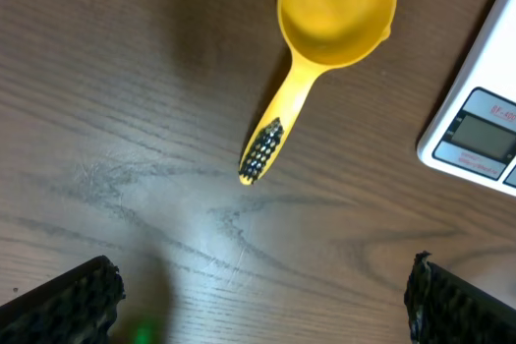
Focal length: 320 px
Determine if the end effector, advanced 0.06 m along its pointing direction, would still be short of the bright-yellow scoop at (287, 98). Return a boolean.

true

Shift the hand to face the bright-yellow scoop at (287, 98): how much over and up or down?

0.013 m to the right, 0.025 m up

